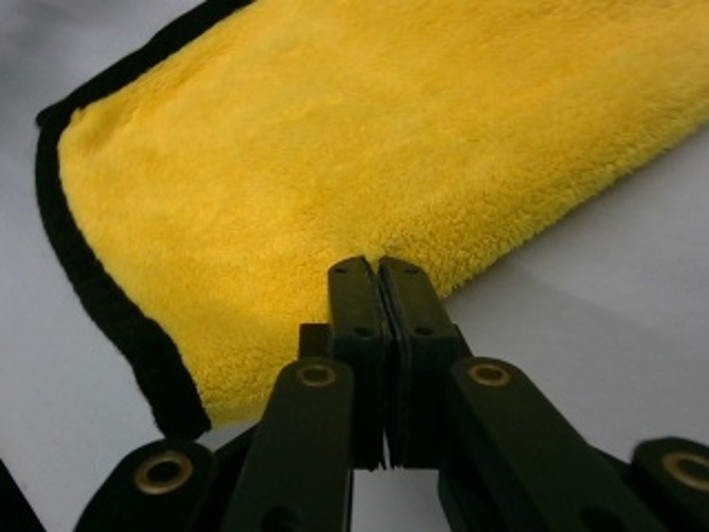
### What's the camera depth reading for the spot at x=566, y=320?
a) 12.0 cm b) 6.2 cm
a

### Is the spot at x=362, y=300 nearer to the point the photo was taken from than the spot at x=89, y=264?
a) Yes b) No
a

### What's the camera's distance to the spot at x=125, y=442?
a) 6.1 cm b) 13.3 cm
b

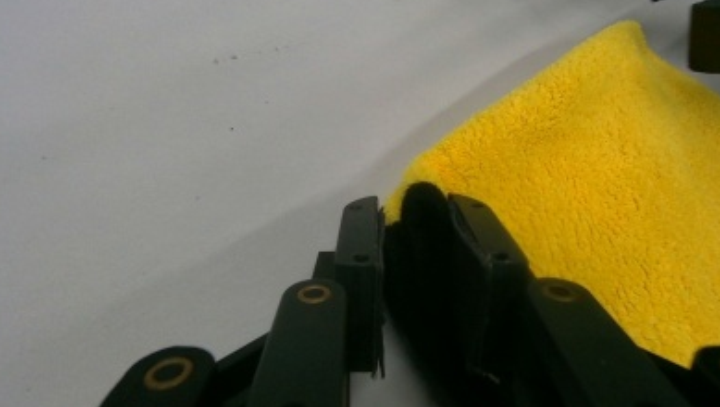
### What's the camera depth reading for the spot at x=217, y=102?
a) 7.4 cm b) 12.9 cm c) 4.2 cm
b

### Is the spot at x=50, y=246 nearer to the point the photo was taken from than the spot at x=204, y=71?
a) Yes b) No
a

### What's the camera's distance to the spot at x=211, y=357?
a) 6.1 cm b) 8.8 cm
a

